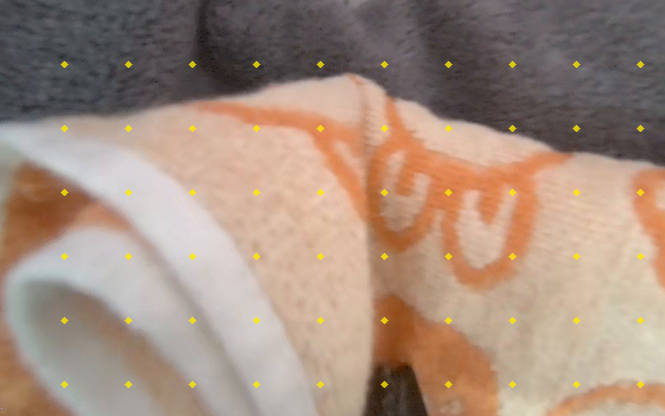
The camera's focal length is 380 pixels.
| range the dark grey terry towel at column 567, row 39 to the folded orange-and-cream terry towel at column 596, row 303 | 59 mm. |
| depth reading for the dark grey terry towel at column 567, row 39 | 83 mm. |
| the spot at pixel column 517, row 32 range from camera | 89 mm. |
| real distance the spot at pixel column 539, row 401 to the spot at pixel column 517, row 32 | 82 mm. |
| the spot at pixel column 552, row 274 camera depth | 71 mm. |
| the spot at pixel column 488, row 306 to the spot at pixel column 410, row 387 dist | 25 mm. |
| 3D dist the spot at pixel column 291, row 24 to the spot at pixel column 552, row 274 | 89 mm. |
